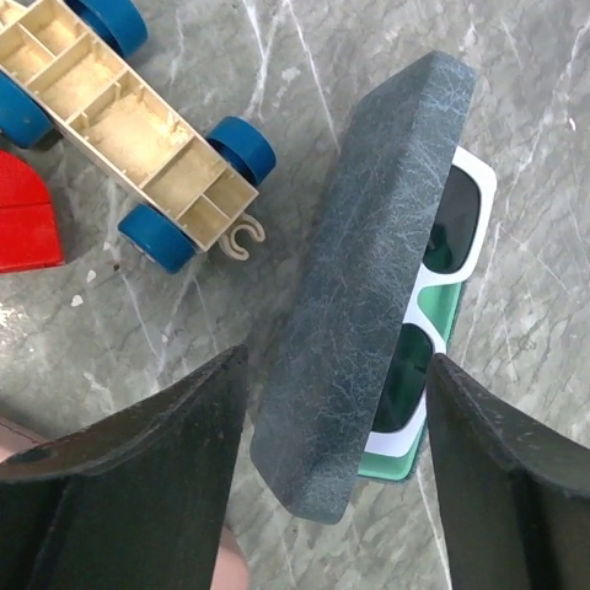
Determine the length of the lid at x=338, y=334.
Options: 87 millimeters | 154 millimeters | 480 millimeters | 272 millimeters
154 millimeters
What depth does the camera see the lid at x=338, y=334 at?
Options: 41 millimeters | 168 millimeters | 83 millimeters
168 millimeters
